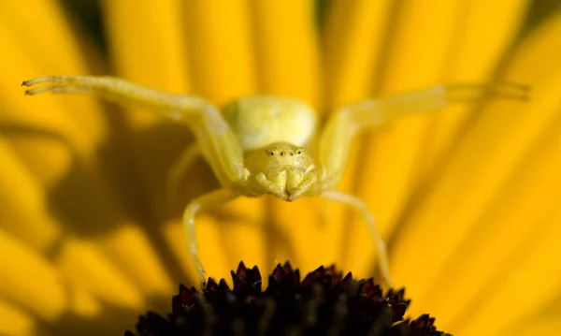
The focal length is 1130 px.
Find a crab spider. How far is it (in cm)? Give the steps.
Pixel: (273, 139)
Opposite edges: (26, 91), (524, 98)
Size in the image = sqrt((524 - 26)^2 + (98 - 91)^2) = 498 px
Actual size: about 2.0 cm
Depth = focal length * actual size / size in the image = 1130 * 2.0 / 498 = 4.5 cm
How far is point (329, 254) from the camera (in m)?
0.050
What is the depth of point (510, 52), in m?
0.053
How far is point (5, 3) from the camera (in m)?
0.049
